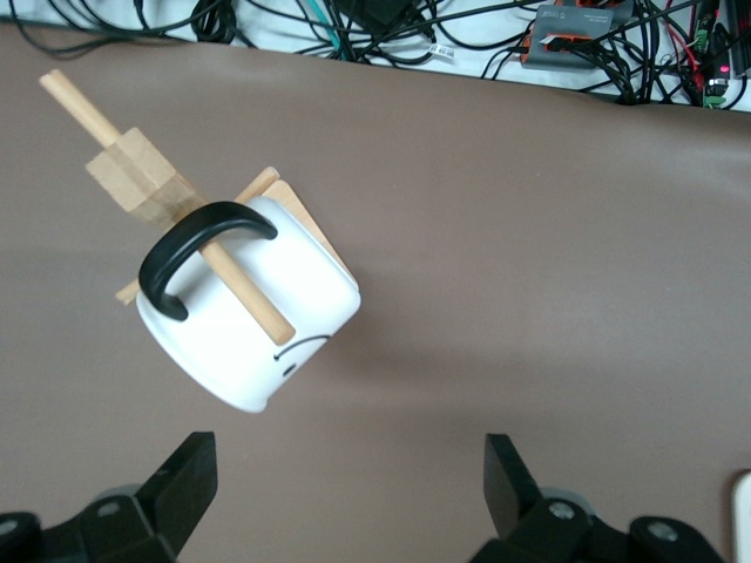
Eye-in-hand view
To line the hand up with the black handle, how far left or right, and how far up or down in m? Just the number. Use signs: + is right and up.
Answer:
-0.059, 0.089
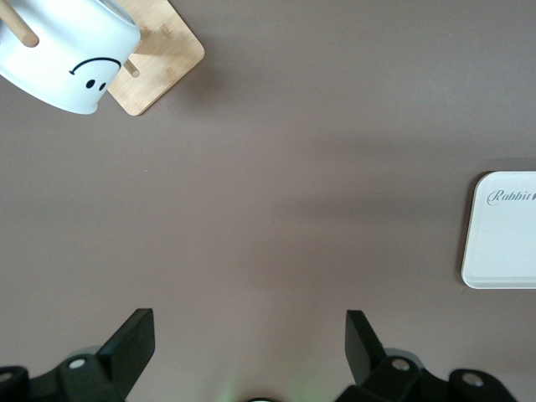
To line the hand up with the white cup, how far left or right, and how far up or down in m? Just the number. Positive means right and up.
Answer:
-0.129, 0.182
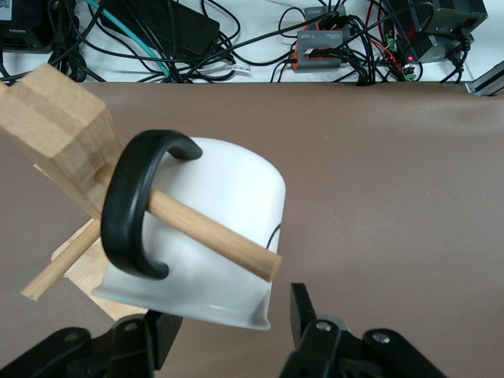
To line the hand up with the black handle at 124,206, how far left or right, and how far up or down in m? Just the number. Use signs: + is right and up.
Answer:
-0.024, 0.065
